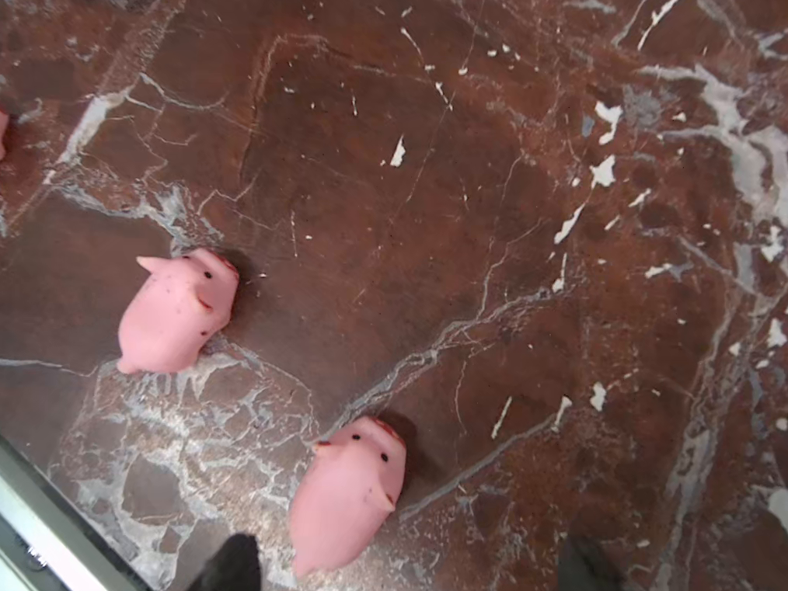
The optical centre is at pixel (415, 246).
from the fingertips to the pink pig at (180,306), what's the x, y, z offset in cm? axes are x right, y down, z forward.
[-7.8, -3.5, 9.3]

